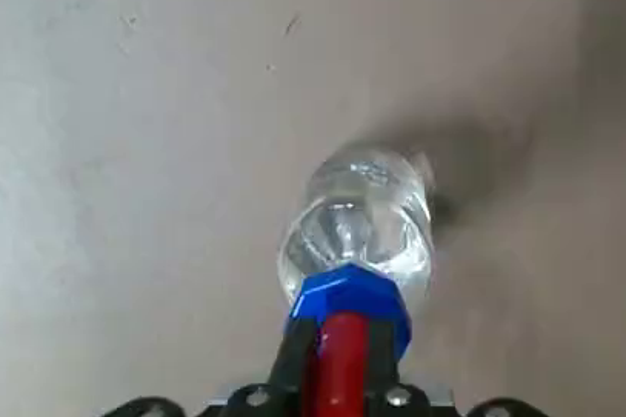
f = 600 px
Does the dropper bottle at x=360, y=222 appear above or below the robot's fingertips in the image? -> above
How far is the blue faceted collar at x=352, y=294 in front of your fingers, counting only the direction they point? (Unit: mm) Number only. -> 9
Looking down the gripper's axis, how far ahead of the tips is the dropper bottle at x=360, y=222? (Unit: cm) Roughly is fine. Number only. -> 5
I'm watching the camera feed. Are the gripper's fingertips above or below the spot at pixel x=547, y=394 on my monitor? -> above
